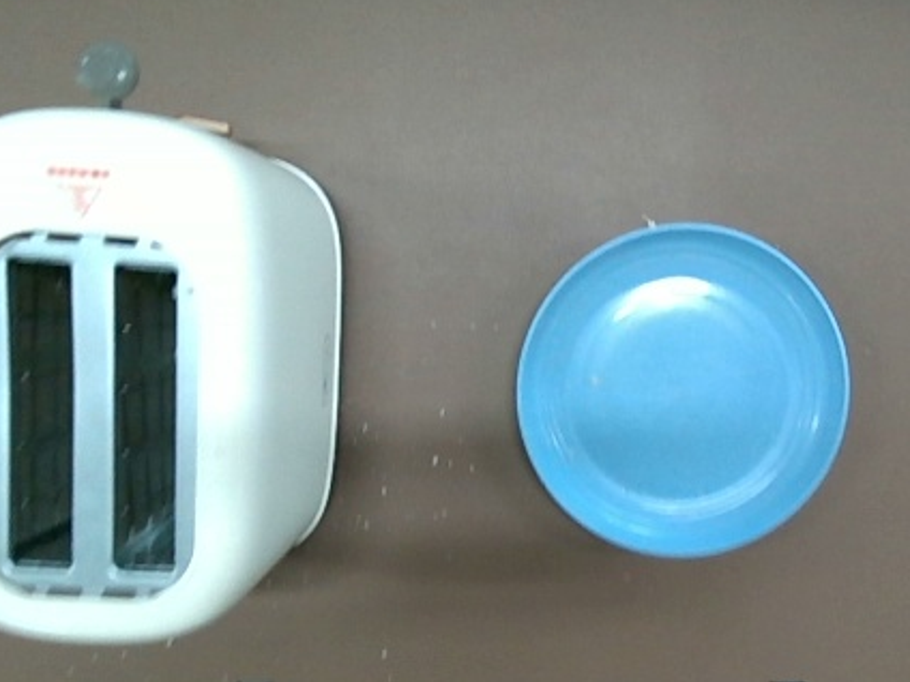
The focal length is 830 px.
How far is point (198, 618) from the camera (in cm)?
35.3
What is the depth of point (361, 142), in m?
0.486
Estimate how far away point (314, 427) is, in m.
0.442
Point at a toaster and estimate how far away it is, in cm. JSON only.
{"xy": [129, 404], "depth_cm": 35.2}
